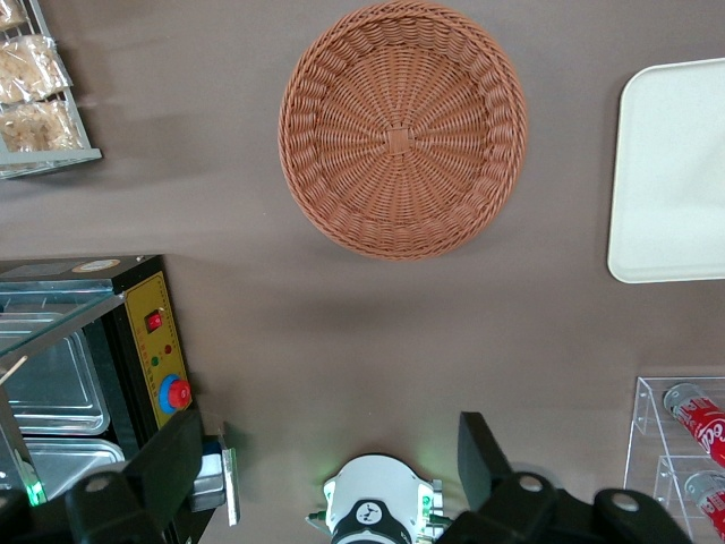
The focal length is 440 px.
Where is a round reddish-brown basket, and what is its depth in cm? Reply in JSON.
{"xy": [403, 112], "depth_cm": 54.8}
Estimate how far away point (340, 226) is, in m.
0.57
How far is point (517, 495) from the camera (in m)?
0.10
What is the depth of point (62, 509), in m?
0.10
